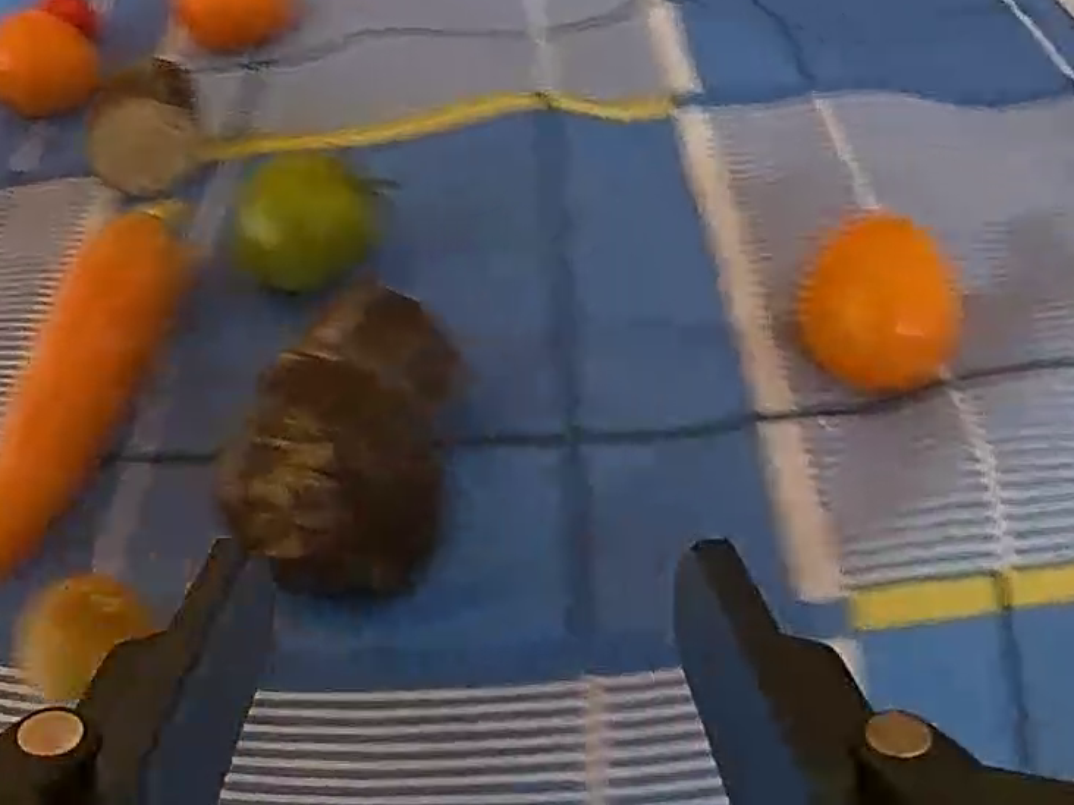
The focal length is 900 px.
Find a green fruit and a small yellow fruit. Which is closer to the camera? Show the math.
Green fruit: at (301, 220), depth ≈ 19.3 cm
Small yellow fruit: at (78, 628), depth ≈ 13.5 cm
Depths: 13.5 < 19.3
Closer to the camera: small yellow fruit
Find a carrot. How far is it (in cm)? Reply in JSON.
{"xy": [78, 379], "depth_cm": 17.5}
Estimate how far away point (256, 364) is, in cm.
19.4
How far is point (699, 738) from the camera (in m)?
0.128
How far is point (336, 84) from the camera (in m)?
0.266
